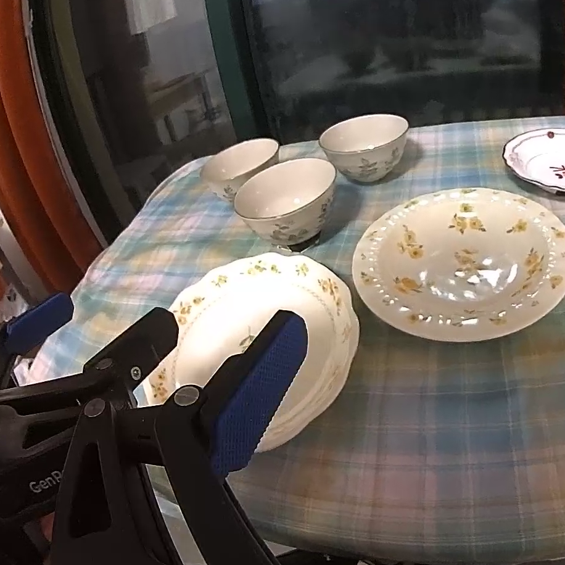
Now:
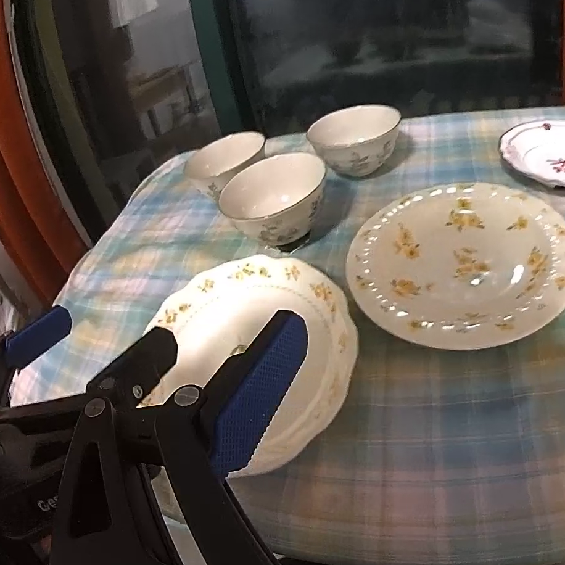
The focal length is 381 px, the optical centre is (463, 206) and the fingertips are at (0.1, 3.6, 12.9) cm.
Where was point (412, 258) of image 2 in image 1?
[415, 257]
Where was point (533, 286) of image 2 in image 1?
[529, 285]
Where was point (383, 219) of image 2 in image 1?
[389, 221]
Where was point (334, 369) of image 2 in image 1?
[336, 358]
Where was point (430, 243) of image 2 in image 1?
[432, 244]
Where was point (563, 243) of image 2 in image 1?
[559, 245]
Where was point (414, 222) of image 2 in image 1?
[419, 225]
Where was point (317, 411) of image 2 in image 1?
[318, 396]
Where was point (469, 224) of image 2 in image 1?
[470, 227]
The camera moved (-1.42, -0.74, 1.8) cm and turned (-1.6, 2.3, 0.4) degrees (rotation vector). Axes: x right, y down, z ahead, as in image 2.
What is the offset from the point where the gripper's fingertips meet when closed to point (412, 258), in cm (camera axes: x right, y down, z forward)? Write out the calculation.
Same point in image 1: (415, 257)
Lens distortion: too large to triangulate
Depth by eye: about 35.2 cm
Right of the camera = (x - centre x) * depth / focal length = (412 - 463) * 35.2 / 381 = -4.7 cm
Down from the camera = (y - centre y) * depth / focal length = (258 - 206) * 35.2 / 381 = 4.8 cm
Offset = (right, down, depth) - fingertips = (-4.7, 4.8, 35.2) - (0.1, 3.6, 12.9) = (-4.8, 1.2, 22.3) cm
Between the fingers? no
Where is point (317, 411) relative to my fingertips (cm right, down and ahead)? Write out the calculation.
Same point in image 1: (318, 396)
Lens distortion: too large to triangulate
Depth by eye: about 21.2 cm
Right of the camera: about -9.7 cm
Down from the camera: about 13.6 cm
Offset = (right, down, depth) - fingertips = (-9.7, 13.6, 21.2) - (0.1, 3.6, 12.9) = (-9.8, 10.0, 8.3) cm
Between the fingers? no
